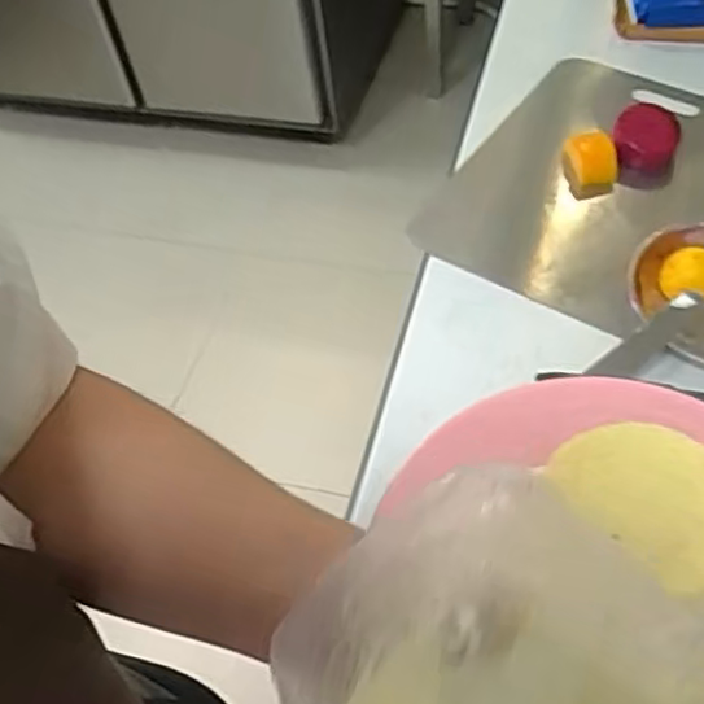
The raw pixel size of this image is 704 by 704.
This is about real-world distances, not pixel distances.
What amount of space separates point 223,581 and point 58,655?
62 mm

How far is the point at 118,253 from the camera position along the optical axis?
2223 mm

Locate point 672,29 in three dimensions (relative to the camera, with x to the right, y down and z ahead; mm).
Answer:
(419, -420, 1089)

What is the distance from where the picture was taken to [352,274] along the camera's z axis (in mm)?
2088

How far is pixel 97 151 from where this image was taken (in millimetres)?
2369

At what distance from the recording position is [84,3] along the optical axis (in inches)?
87.91

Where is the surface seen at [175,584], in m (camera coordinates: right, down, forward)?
(-0.066, 0.088, 0.326)

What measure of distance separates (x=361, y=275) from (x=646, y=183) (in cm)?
119.1

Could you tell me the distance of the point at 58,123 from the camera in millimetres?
2762

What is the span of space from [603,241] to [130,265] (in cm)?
151.8

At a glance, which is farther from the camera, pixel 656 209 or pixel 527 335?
pixel 656 209

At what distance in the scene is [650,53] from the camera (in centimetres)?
110.0

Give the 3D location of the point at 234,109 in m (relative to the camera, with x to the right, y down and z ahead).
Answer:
(-0.315, -0.660, 2.373)

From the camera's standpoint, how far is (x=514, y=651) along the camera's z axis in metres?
0.194

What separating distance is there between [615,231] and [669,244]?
13.5 centimetres

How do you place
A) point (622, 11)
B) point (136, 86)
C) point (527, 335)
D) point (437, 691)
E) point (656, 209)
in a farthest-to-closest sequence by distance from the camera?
point (136, 86)
point (622, 11)
point (656, 209)
point (527, 335)
point (437, 691)

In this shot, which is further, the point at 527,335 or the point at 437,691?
the point at 527,335

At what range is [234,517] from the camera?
319 millimetres

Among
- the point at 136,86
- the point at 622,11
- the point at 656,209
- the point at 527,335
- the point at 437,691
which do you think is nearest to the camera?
the point at 437,691

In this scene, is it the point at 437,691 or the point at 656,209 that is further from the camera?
the point at 656,209

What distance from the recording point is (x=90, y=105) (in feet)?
8.354

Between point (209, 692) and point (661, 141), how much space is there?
707 mm

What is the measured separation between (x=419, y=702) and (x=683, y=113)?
96.6 cm
